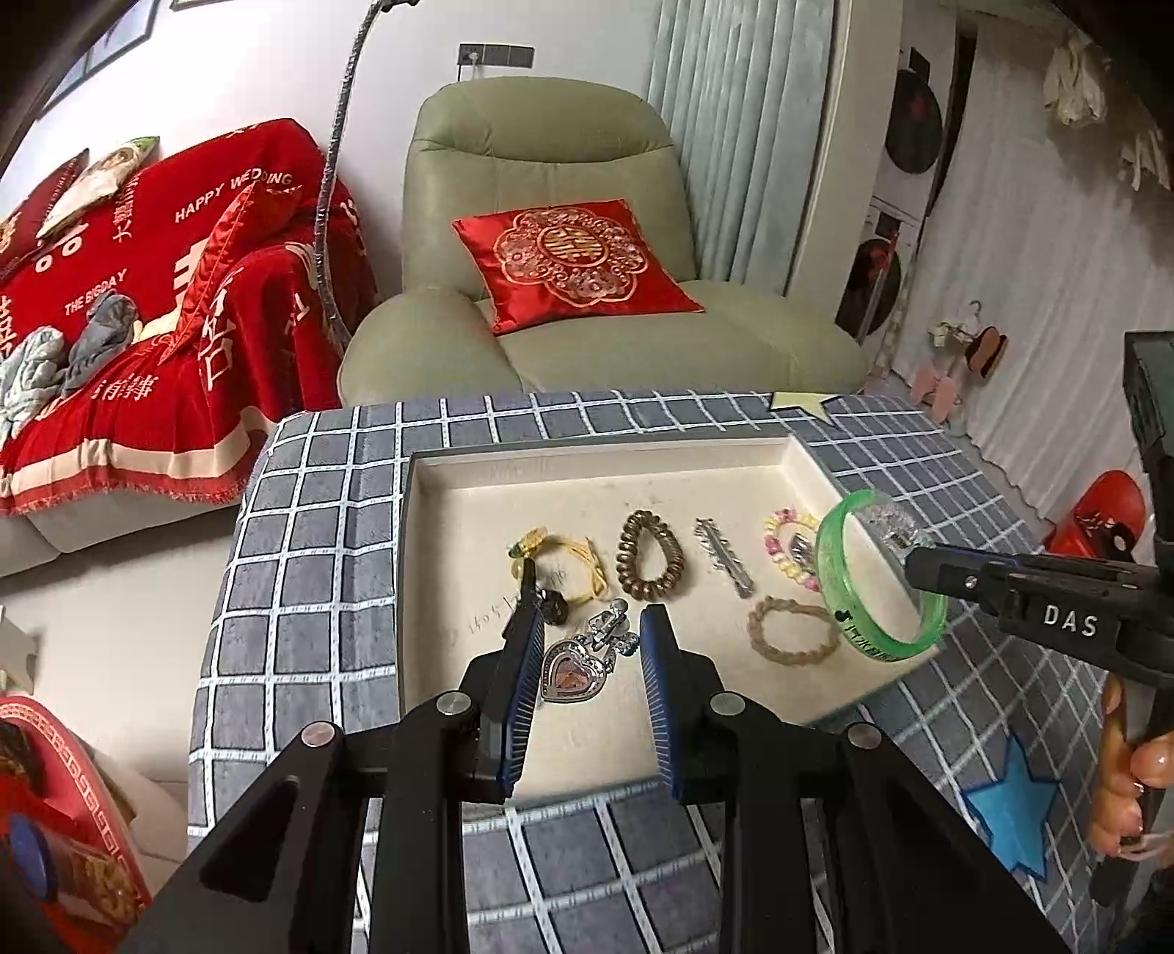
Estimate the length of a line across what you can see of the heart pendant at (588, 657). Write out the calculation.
True size ~ 1.6 cm
Edges: (573, 636), (606, 681)
Size in the image = sqrt((606 - 573)**2 + (681 - 636)**2) = 56 px
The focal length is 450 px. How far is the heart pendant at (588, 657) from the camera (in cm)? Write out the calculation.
Distance from the camera = focal length * true size / size in the image = 450 * 1.6 / 56 = 12.9 cm
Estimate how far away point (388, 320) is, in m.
0.628
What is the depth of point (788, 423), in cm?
41.6
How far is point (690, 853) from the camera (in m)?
0.153
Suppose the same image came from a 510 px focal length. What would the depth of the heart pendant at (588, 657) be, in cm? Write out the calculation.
Distance from the camera = focal length * true size / size in the image = 510 * 1.6 / 56 = 14.6 cm
